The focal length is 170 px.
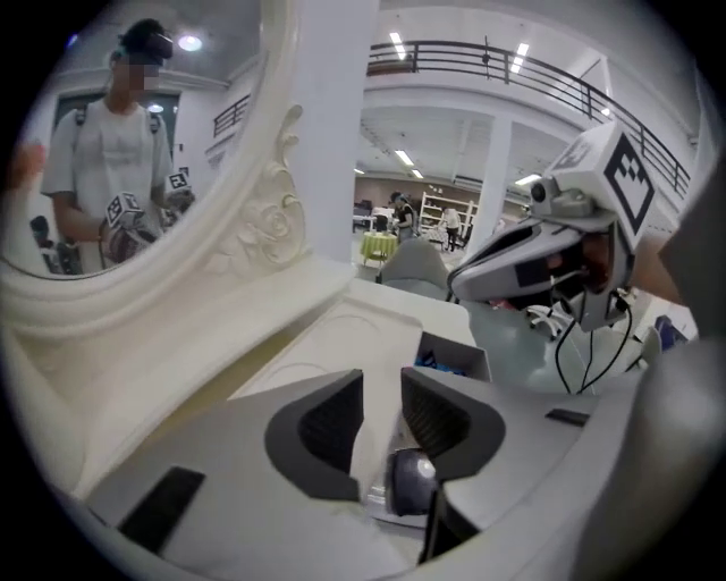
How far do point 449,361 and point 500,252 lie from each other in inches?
7.83

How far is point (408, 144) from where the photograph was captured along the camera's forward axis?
3061mm

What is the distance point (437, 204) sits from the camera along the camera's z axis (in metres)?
4.238

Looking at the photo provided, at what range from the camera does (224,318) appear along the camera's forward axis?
0.623 feet

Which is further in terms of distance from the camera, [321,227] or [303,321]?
[321,227]

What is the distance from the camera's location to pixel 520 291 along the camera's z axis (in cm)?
10.0

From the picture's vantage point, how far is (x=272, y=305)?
23.1cm

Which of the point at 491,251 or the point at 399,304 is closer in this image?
the point at 491,251

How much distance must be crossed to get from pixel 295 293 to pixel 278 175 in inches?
8.27

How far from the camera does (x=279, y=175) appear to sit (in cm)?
24.8

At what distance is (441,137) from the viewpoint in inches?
97.42

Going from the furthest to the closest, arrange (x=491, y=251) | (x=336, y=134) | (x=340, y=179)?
(x=340, y=179) > (x=336, y=134) > (x=491, y=251)

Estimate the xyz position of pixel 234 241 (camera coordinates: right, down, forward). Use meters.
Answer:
(-0.217, -0.073, 0.220)

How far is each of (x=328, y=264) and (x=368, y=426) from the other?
32.9cm

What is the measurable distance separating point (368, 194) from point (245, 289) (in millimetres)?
5038

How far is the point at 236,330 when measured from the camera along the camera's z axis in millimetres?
175

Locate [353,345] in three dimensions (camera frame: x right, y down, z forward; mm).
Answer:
(-25, 73, 207)

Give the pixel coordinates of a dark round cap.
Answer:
(411,482)
